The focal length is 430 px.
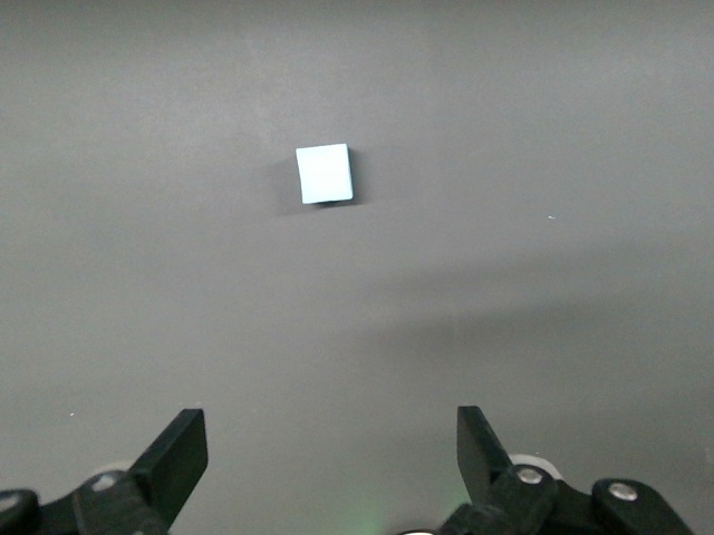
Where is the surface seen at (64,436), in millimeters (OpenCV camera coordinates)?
(-435, 241, 629)

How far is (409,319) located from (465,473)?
1.482 feet

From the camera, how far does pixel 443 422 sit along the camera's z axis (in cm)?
62.3

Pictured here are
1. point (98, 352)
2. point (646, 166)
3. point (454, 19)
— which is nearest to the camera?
point (454, 19)

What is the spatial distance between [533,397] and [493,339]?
0.355 feet

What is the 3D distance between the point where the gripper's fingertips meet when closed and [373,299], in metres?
0.422

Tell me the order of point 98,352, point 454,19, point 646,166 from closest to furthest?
1. point 454,19
2. point 646,166
3. point 98,352

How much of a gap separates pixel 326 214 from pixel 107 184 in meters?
0.285

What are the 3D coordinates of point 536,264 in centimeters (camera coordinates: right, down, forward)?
(23.4, -1.0, 57.4)

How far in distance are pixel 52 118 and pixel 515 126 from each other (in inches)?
22.81

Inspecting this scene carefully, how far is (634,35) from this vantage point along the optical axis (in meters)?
0.515

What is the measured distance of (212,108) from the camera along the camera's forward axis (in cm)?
53.4

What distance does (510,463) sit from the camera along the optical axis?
11.6 centimetres

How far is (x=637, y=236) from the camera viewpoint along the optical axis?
56.6 centimetres

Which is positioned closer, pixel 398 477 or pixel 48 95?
pixel 48 95

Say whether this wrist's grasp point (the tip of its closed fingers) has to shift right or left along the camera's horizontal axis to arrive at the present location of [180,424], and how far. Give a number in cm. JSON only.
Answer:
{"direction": "left", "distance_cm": 4.7}

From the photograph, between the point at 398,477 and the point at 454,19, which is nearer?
the point at 454,19

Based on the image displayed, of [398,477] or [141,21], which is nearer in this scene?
[141,21]

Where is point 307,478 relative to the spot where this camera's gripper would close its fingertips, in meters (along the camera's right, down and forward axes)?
(-0.069, 0.247, 0.479)

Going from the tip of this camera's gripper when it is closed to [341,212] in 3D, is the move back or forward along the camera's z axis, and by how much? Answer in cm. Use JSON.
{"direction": "forward", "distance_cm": 39.6}

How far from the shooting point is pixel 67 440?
0.631 m

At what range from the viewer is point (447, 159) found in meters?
0.547

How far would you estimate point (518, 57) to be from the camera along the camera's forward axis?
0.521 metres

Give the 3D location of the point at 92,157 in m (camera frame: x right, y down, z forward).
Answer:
(-0.342, -0.146, 0.547)

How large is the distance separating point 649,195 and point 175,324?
65.3 cm

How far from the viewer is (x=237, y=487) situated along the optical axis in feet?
2.121

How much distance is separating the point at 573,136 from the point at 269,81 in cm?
38.5
